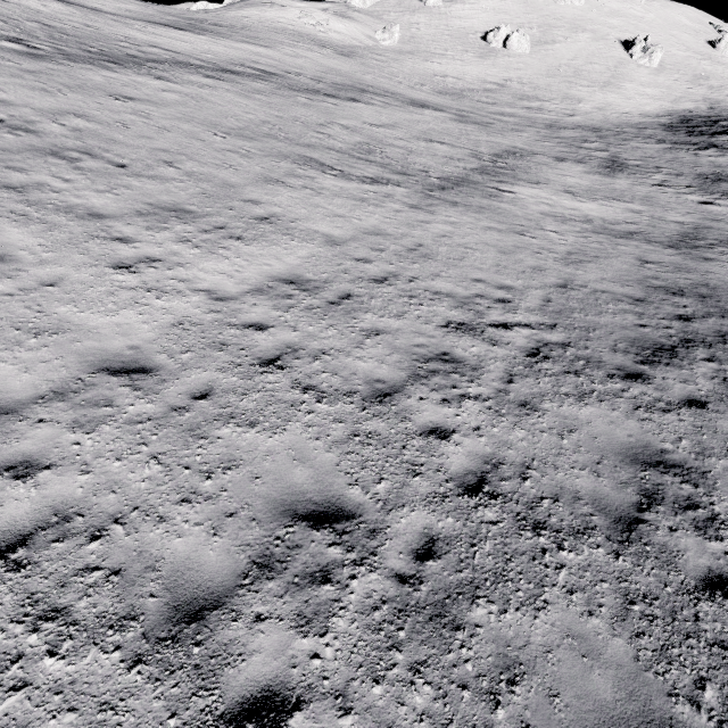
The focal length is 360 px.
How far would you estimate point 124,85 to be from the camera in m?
16.1

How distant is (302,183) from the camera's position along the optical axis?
1305cm

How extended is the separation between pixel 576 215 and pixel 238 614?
19.0 metres

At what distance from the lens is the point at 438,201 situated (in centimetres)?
1472

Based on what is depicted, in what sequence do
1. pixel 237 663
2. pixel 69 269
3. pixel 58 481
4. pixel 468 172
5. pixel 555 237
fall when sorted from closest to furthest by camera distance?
pixel 237 663
pixel 58 481
pixel 69 269
pixel 555 237
pixel 468 172

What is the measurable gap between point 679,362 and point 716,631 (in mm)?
6320

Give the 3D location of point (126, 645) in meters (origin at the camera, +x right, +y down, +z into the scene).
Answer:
(-2.33, 2.76, 3.57)

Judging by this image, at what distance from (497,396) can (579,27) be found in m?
93.9

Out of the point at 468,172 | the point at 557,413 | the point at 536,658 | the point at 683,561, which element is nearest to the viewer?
the point at 536,658

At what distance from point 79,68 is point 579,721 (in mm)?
26046

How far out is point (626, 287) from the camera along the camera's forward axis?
11.5 meters

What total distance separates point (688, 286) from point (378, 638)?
14.5 metres

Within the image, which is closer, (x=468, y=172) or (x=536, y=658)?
(x=536, y=658)

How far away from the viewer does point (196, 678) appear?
348 cm

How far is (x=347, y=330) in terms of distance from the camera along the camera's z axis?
25.6 feet

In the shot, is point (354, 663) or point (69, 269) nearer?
point (354, 663)

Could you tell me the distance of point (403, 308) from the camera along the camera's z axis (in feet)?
28.8

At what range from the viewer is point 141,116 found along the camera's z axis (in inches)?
548

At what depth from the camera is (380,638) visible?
12.9 feet

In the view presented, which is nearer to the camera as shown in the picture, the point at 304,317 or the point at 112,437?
the point at 112,437

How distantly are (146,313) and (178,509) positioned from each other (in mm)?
4210

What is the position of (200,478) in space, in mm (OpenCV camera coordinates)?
(-2211, 1548, 4930)

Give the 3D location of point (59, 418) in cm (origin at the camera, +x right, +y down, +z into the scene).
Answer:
(-437, 78, 523)
